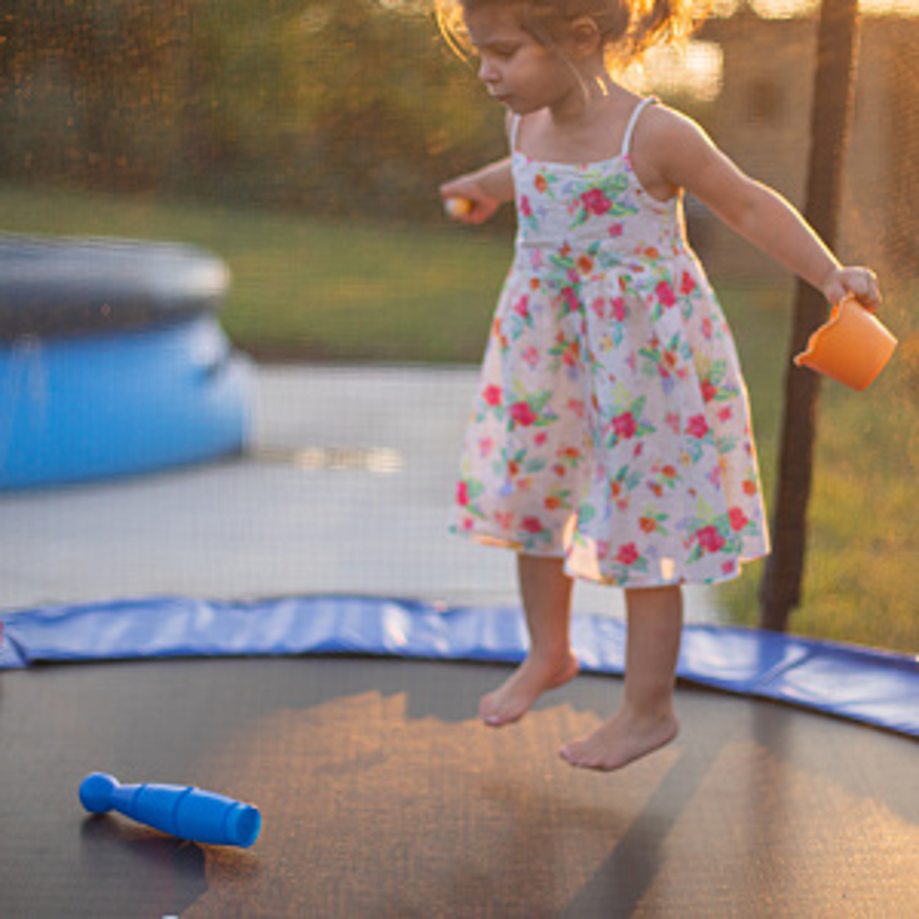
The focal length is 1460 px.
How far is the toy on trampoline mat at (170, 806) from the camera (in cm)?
163.2
